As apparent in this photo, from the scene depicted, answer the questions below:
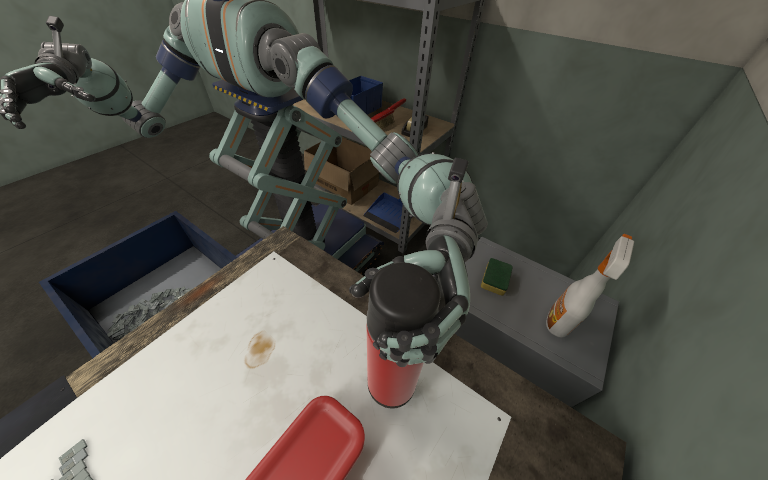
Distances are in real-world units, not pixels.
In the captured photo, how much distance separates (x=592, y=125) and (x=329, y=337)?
1.263 m

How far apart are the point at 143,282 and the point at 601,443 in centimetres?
126.1

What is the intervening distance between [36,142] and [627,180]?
11.544 ft

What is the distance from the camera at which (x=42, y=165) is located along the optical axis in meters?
2.105

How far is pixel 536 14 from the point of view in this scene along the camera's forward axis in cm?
106.0

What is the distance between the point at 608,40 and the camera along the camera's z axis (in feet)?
3.247

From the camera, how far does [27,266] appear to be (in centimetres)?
155.1

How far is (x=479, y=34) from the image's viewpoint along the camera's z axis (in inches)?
47.13

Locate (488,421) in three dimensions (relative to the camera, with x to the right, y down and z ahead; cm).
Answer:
(16.9, 29.3, 47.4)

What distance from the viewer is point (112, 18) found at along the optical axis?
2.059 meters

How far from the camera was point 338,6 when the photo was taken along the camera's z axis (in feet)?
4.885

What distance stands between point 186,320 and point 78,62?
65.1 cm

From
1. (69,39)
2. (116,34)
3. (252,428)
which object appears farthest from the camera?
(116,34)

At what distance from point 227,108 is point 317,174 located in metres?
2.170

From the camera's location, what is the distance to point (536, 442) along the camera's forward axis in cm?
45.7

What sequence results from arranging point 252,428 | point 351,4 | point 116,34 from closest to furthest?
1. point 252,428
2. point 351,4
3. point 116,34

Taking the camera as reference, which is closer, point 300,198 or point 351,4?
point 300,198

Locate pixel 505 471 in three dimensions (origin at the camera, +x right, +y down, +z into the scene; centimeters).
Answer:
(17.8, 34.0, 43.1)

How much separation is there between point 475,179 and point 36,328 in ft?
7.231

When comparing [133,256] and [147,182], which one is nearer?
[133,256]

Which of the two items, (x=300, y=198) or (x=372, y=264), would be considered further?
(x=372, y=264)

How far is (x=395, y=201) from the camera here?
184.2cm

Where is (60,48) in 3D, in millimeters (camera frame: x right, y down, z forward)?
(-698, -413, 633)
